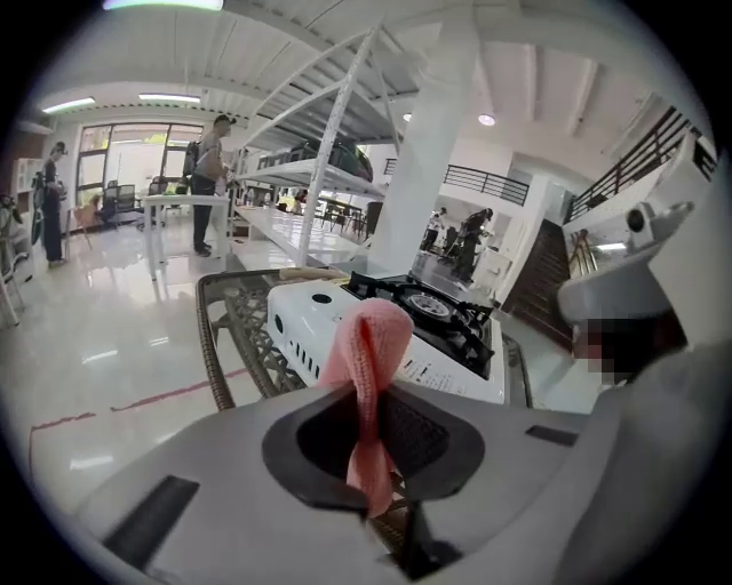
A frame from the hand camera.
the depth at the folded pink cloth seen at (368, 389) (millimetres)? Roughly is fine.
About 89 millimetres.
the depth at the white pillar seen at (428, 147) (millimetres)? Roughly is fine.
About 762 millimetres.
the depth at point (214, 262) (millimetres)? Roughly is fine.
About 1632 millimetres.
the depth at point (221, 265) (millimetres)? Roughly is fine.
About 1620 millimetres.
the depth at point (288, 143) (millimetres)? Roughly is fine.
About 1308 millimetres.
